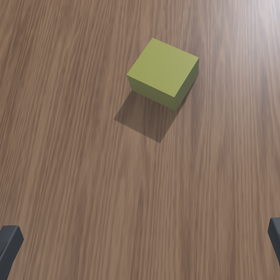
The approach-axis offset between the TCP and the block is 230mm.
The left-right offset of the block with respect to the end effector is 8mm right.
